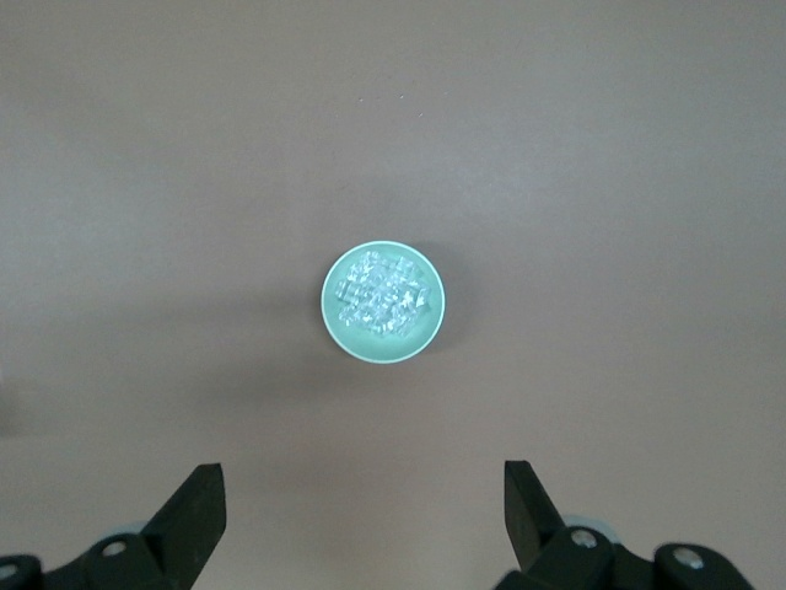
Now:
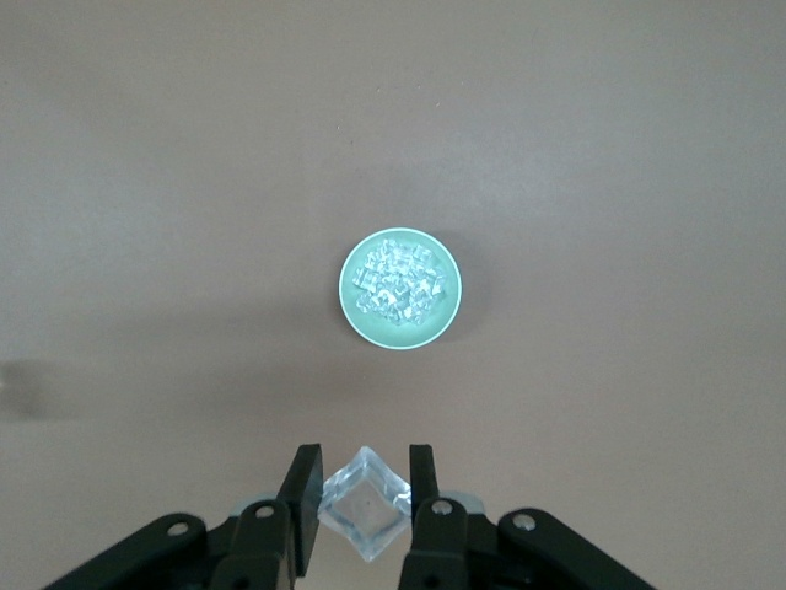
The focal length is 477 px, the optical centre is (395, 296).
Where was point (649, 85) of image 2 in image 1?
[632, 96]
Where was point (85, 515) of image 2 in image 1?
[65, 531]
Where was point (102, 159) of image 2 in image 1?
[77, 169]
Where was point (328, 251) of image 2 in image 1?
[310, 263]
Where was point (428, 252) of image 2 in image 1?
[411, 264]
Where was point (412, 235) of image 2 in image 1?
[394, 248]
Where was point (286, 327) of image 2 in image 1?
[269, 339]
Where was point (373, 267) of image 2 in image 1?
[356, 280]
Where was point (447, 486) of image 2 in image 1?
[432, 496]
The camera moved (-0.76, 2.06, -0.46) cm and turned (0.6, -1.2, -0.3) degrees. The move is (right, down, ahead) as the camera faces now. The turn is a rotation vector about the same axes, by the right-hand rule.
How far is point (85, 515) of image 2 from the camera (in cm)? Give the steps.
Same point in image 1: (65, 531)
Lens distortion: small
With the camera's turn undone = (65, 531) rotated by (-0.6, 1.2, 0.3) degrees = (77, 532)
Parallax in y = 532 − 515 = 17 px
Pixels from centre = 532 − 296 = 236 px
Depth = (focal length × move down − pixels from centre × move ahead) / parallax = (477 × 2.06 − 236 × (-0.46)) / 17 = (982.62 − (-108.56)) / 17 = 1091.18 / 17 = 64.2 cm
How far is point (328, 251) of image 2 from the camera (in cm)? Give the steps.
Same point in image 1: (310, 263)
Lens distortion: small
With the camera's turn undone = (310, 263) rotated by (-0.6, 1.2, 0.3) degrees = (320, 268)
Parallax in y = 268 − 251 = 17 px
Pixels from centre = 268 − 296 = -28 px
Depth = (focal length × move down − pixels from centre × move ahead) / parallax = (477 × 2.06 − (-28) × (-0.46)) / 17 = (982.62 − 12.88) / 17 = 969.74 / 17 = 57.0 cm
